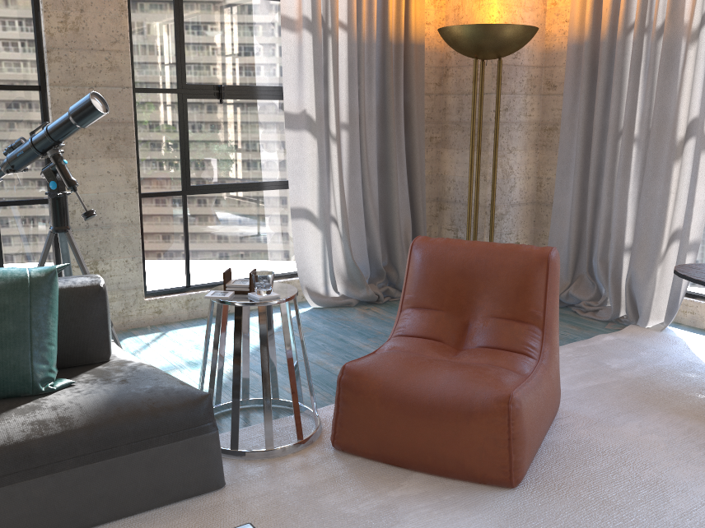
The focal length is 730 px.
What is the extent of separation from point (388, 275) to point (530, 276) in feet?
7.27

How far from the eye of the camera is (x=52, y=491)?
2.25m

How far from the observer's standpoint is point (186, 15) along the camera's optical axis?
444cm

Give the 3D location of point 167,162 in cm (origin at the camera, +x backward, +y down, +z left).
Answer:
(-453, -63, 114)

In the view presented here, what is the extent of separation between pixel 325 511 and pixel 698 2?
352 centimetres

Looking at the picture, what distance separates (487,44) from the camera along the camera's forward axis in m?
4.35

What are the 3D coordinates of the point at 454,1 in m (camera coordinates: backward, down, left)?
(-5.35, -1.92, -0.74)

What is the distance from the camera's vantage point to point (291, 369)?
113 inches

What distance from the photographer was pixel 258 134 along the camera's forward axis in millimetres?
4842

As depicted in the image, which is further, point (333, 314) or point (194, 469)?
point (333, 314)

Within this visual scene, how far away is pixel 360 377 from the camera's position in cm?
280

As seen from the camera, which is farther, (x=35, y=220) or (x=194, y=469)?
(x=35, y=220)

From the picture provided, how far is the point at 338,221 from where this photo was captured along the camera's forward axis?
4.91 meters

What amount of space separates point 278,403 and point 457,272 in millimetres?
1004

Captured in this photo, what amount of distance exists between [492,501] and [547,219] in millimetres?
3365

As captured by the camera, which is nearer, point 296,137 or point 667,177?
point 667,177

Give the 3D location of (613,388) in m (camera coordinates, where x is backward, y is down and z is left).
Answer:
(-3.55, 0.61, -1.27)

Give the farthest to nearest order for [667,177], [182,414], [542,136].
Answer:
[542,136]
[667,177]
[182,414]

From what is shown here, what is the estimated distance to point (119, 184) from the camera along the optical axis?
432 cm

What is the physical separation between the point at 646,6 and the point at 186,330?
3429 millimetres

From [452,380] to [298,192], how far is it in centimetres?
246

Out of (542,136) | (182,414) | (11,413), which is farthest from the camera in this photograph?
(542,136)

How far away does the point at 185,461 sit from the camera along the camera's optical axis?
2490mm
